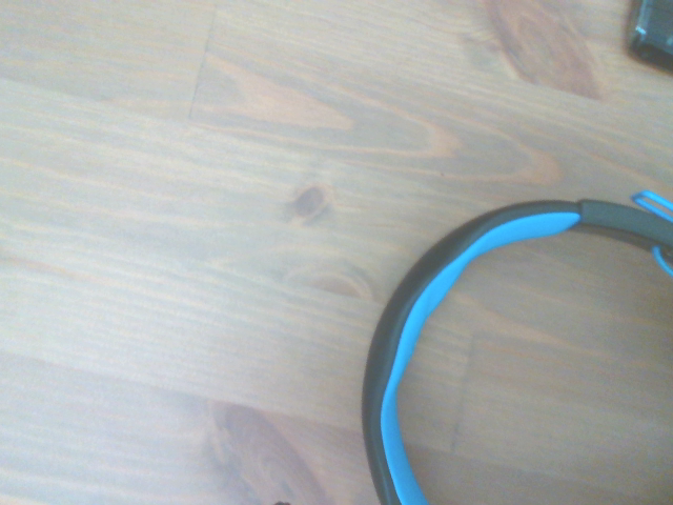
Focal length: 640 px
what's the real distance the surface at 186,62 to the surface at 571,204
[a] 10.2 centimetres [b] 28.7 centimetres [c] 20.3 centimetres [d] 14.4 centimetres
Answer:
d
Distance of the surface at 39,400 from the lens?
[a] 22.3 centimetres [b] 15.8 centimetres [c] 31.3 centimetres [d] 11.2 centimetres
Answer:
a
What's the straight distance from the surface at 546,262 over to the surface at 118,81?
[a] 27.4 centimetres [b] 17.0 centimetres [c] 10.5 centimetres [d] 44.1 centimetres
Answer:
b
Quick check: how far is the surface at 116,164 from the surface at 39,400?
[a] 8.6 centimetres [b] 18.7 centimetres [c] 40.3 centimetres [d] 87.2 centimetres
Answer:
a
